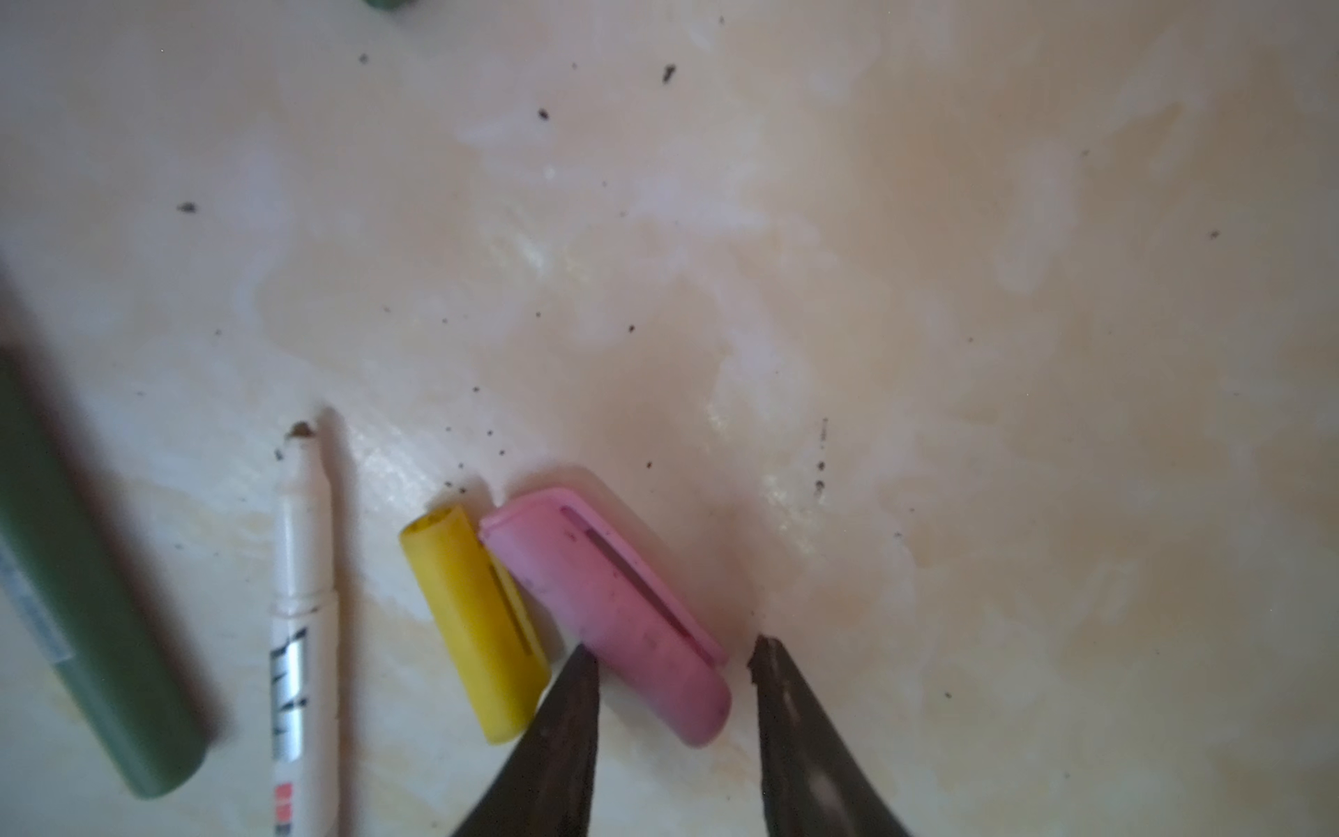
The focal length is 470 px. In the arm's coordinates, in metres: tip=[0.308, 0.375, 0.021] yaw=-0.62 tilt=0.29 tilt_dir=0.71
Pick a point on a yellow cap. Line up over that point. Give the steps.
Yellow cap: pixel (475, 616)
Where the gripper would land: (671, 664)
Gap right in the picture ≈ -0.036 m
Gap up in the picture ≈ 0.016 m
Picture right, in the arm's axes = (cos(yaw), sin(yaw)) = (cos(-0.62), sin(-0.62)) = (0.814, -0.581)
Picture up, in the arm's axes = (-sin(yaw), cos(yaw)) = (0.581, 0.814)
Move = gap right · picture right + gap up · picture up = -0.036 · (0.814, -0.581) + 0.016 · (0.581, 0.814) = (-0.020, 0.034) m
New position = tip + move = (0.308, 0.375) + (-0.020, 0.034) = (0.288, 0.409) m
Distance to move = √((-0.020)² + 0.034²) = 0.039 m
Lined up before moving (within 0.02 m)? 0.039 ≥ 0.02, so no
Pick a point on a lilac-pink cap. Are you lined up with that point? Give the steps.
Lilac-pink cap: pixel (609, 593)
Where the gripper would land: (671, 664)
Gap right in the picture ≈ -0.011 m
Gap up in the picture ≈ 0.018 m
Picture right, in the arm's axes = (cos(yaw), sin(yaw)) = (cos(-0.62), sin(-0.62)) = (0.814, -0.581)
Picture up, in the arm's axes = (-sin(yaw), cos(yaw)) = (0.581, 0.814)
Move = gap right · picture right + gap up · picture up = -0.011 · (0.814, -0.581) + 0.018 · (0.581, 0.814) = (0.002, 0.021) m
New position = tip + move = (0.308, 0.375) + (0.002, 0.021) = (0.310, 0.396) m
Distance to move = √(0.002² + 0.021²) = 0.021 m
Lined up (within 0.02 m)? 0.021 ≥ 0.02, so no
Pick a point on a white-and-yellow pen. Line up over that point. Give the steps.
White-and-yellow pen: pixel (304, 579)
Where the gripper would land: (671, 664)
Gap right in the picture ≈ -0.064 m
Gap up in the picture ≈ 0.023 m
Picture right, in the arm's axes = (cos(yaw), sin(yaw)) = (cos(-0.62), sin(-0.62)) = (0.814, -0.581)
Picture up, in the arm's axes = (-sin(yaw), cos(yaw)) = (0.581, 0.814)
Move = gap right · picture right + gap up · picture up = -0.064 · (0.814, -0.581) + 0.023 · (0.581, 0.814) = (-0.039, 0.056) m
New position = tip + move = (0.308, 0.375) + (-0.039, 0.056) = (0.269, 0.431) m
Distance to move = √((-0.039)² + 0.056²) = 0.068 m
Lined up before moving (within 0.02 m)? 0.068 ≥ 0.02, so no
